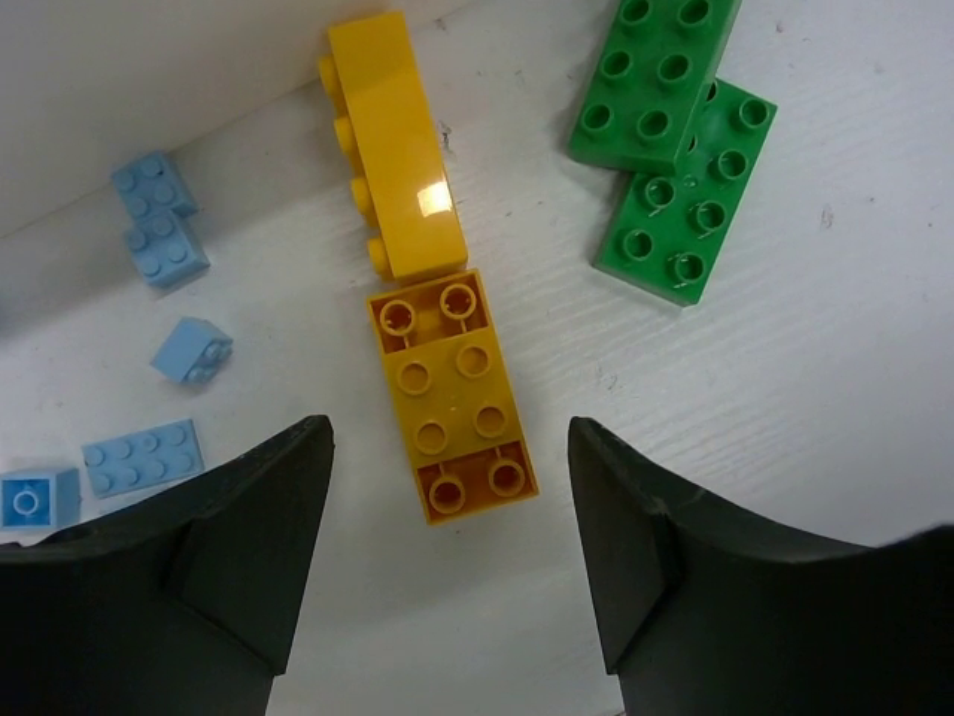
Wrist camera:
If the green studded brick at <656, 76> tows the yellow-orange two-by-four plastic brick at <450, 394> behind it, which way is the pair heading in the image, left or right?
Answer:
Right
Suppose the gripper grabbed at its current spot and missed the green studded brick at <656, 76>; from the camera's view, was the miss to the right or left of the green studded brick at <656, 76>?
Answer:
Left
